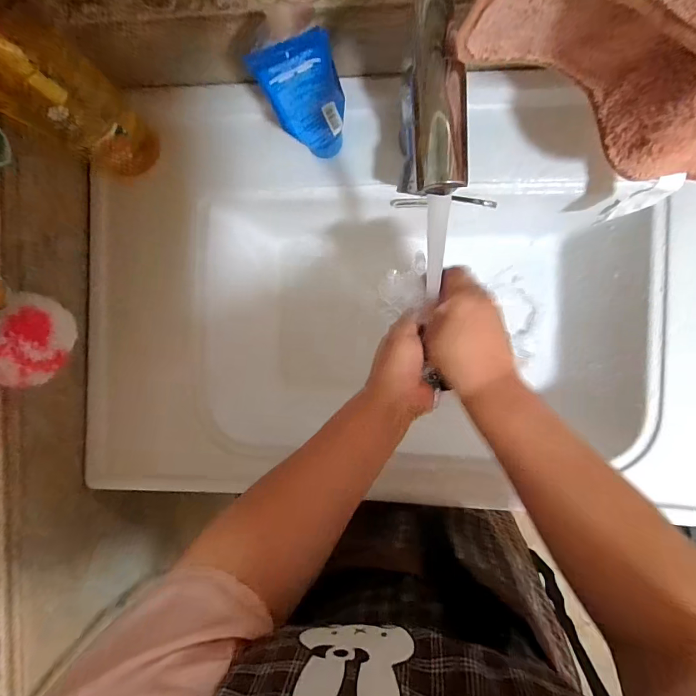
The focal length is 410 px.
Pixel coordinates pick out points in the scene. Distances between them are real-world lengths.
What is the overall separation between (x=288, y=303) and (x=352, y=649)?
46.3 cm

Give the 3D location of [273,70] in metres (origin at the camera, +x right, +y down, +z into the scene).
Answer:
(-0.062, -0.230, 0.336)

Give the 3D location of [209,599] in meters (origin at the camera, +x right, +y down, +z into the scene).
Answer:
(-0.090, 0.162, 0.262)

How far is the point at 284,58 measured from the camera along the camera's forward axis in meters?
0.327

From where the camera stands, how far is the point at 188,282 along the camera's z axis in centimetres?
54.7

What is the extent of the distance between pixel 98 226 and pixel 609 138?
54.3cm

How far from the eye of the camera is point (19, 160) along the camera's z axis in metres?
0.401

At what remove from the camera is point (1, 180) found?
38.8 centimetres

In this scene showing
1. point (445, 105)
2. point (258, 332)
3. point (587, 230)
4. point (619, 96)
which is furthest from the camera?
point (258, 332)

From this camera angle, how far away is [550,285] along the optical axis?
1.838 ft

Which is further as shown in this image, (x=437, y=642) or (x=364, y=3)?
(x=364, y=3)

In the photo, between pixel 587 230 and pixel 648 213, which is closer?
pixel 648 213

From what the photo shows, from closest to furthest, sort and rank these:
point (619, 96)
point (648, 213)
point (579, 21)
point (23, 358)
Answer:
point (579, 21) → point (619, 96) → point (23, 358) → point (648, 213)

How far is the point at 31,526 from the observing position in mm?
427

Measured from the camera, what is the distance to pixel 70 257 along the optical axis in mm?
468

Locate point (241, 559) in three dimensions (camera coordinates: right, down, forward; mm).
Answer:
(-77, 152, 291)

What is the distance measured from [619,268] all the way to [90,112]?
59.2cm

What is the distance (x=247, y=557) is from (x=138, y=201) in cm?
43.2

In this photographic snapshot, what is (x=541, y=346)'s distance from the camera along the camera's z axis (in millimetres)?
569

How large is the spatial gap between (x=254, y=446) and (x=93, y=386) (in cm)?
22.6

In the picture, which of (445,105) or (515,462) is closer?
(445,105)

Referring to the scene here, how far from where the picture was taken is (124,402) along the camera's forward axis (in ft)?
1.680

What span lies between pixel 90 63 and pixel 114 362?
314 millimetres
